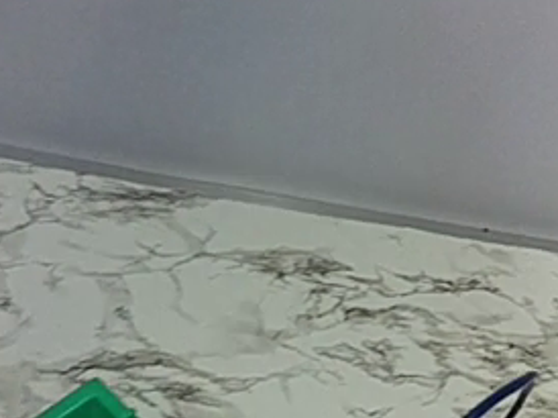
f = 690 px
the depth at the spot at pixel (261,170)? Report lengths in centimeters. 64.7 cm
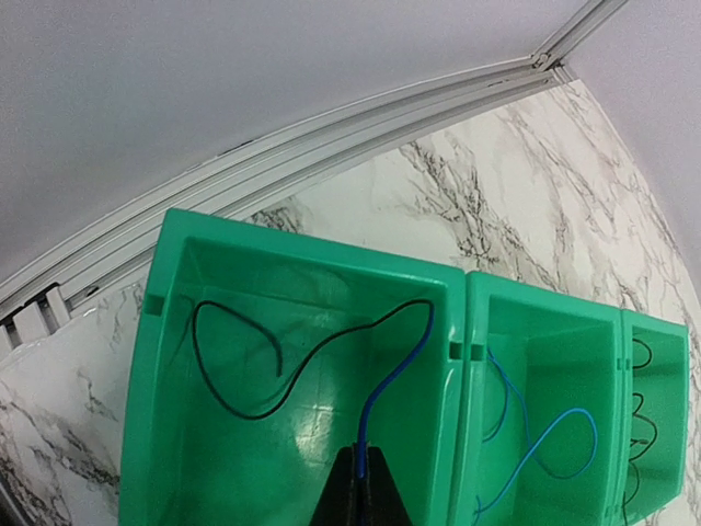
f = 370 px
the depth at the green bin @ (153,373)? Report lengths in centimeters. 10.4 cm
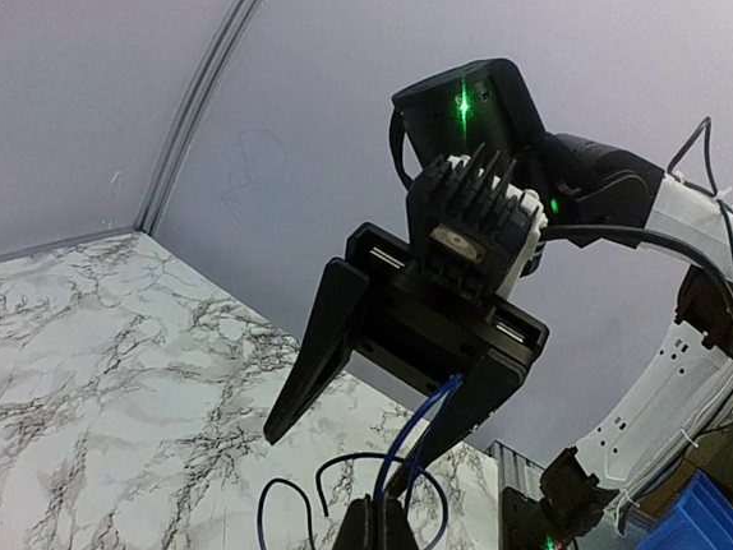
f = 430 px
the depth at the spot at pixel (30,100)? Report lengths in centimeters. 36.8 cm
